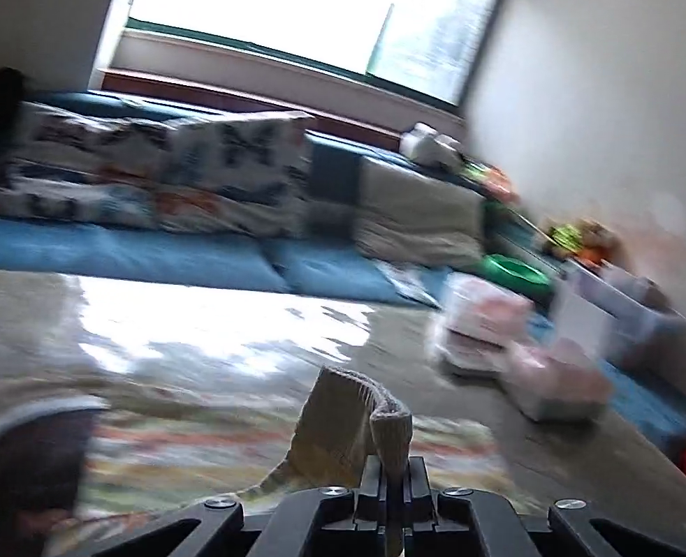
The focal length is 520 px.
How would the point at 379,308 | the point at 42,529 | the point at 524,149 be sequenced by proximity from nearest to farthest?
the point at 42,529, the point at 379,308, the point at 524,149

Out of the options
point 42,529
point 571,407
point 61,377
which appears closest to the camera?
point 42,529

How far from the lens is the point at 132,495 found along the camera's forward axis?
0.965 ft

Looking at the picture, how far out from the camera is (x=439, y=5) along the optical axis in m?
2.853

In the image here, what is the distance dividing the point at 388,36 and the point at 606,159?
146.7 cm

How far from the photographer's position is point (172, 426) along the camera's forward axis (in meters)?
0.368

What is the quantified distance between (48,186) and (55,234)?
0.796 feet

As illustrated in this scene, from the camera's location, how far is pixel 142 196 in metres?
1.690

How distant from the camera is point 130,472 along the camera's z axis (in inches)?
12.27

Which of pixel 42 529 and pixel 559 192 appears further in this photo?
pixel 559 192

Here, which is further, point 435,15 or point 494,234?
point 435,15

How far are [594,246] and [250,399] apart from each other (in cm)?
199.6

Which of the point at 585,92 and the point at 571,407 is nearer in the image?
the point at 571,407

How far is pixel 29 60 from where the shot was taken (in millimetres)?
1618

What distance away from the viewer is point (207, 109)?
2.038 metres

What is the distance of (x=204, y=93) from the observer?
210.0 centimetres

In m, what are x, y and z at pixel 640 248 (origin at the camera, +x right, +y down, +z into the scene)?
(1.228, -0.158, 1.918)

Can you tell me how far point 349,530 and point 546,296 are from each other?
2.101 m

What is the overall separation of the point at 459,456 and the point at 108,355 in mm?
323

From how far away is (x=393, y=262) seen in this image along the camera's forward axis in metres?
2.037

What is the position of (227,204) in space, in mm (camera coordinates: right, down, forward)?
(-420, -274, 1847)

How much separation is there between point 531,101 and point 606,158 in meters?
0.667

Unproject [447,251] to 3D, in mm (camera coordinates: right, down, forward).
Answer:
(432, -116, 2141)
